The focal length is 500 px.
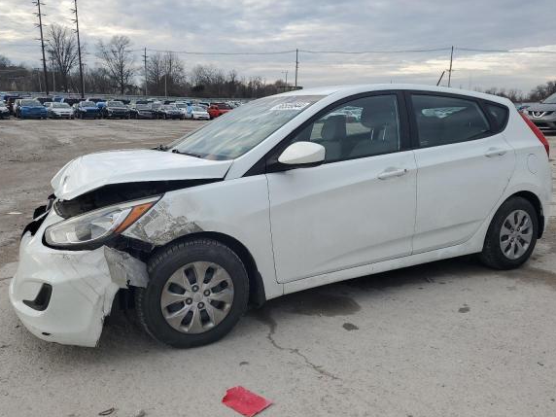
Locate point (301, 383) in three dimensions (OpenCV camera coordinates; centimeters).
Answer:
(14, 101, 289)

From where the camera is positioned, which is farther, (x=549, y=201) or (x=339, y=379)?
(x=549, y=201)

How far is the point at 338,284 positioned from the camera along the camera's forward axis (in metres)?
4.48

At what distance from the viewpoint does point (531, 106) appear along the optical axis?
2100 cm

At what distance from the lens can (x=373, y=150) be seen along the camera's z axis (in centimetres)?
392

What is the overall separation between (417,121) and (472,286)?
1.51 metres

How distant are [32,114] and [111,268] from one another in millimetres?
41459

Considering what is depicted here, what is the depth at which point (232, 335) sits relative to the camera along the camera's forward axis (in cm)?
349

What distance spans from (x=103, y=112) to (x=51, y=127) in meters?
17.1

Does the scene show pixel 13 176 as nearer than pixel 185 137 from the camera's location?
No

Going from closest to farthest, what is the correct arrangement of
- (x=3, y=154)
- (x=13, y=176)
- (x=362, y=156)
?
(x=362, y=156)
(x=13, y=176)
(x=3, y=154)

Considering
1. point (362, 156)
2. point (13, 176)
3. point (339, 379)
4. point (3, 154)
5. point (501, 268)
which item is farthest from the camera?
point (3, 154)

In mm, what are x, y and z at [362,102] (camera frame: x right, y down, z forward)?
(663, -835, 3989)

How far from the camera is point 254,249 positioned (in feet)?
11.1

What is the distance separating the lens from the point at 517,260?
468 centimetres

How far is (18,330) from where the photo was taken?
3581 millimetres

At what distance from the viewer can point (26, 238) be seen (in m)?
3.48

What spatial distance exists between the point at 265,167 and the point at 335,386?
1480 mm

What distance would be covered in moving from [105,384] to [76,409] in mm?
256

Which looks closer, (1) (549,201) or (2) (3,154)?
(1) (549,201)

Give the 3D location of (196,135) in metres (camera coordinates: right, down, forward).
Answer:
(-0.73, -0.66, 4.56)

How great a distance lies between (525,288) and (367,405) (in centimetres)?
236

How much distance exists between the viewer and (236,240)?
10.9 ft
